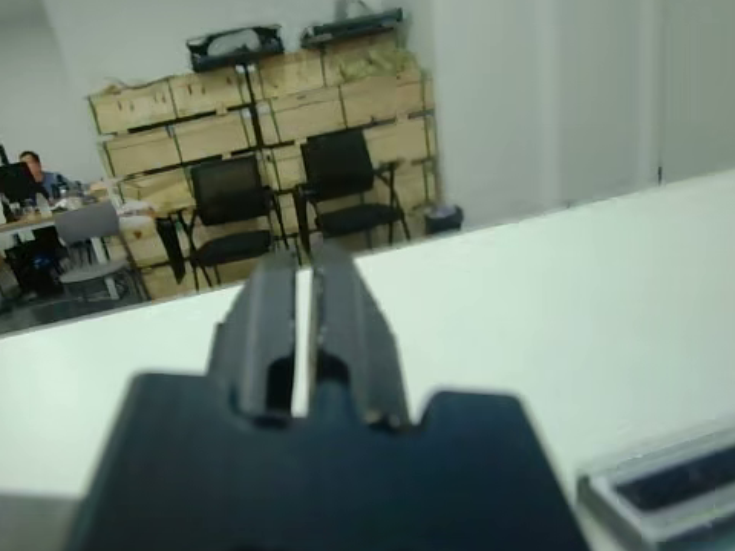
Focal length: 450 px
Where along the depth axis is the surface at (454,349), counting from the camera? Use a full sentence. The depth of the surface at (454,349) is 0.438m.
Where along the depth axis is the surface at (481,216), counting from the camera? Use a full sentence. The depth of the surface at (481,216) is 2.681m.
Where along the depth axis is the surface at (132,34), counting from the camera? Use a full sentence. The depth of the surface at (132,34) is 2.601m.
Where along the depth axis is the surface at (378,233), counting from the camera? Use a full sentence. The depth of the surface at (378,233) is 2.488m.
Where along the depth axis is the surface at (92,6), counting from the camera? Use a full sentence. The depth of the surface at (92,6) is 2.520m.
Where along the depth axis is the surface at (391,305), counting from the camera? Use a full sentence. The depth of the surface at (391,305) is 0.558m.
